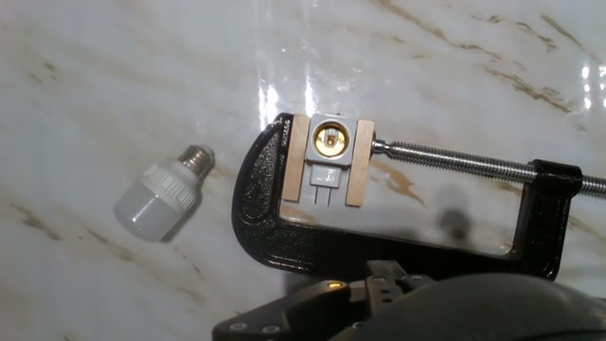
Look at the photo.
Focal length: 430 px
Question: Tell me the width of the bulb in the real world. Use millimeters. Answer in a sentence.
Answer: The physical width of the bulb comes out to 46 millimeters.

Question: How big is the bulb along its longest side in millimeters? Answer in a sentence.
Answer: The physical length of the bulb comes to roughly 97 millimeters.

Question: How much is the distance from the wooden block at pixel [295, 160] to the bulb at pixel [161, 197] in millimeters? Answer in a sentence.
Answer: In the real scene, the wooden block at pixel [295, 160] and the bulb at pixel [161, 197] are separated by 115 millimeters, point to point.

